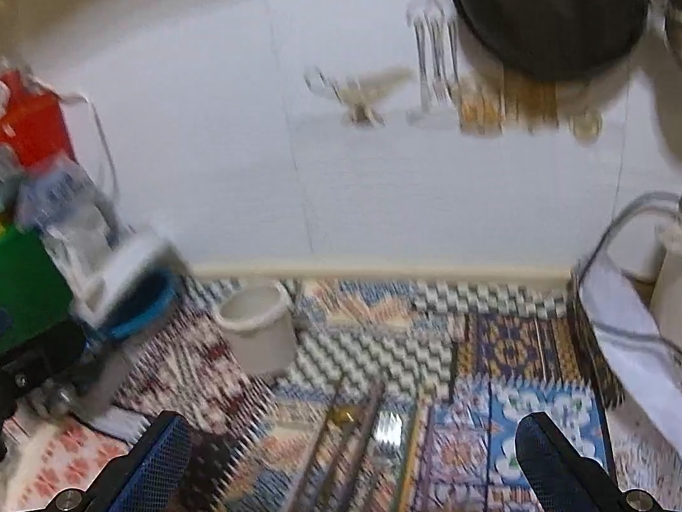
the small white cup measured width	8.2 centimetres
the small white cup measured length	11.5 centimetres
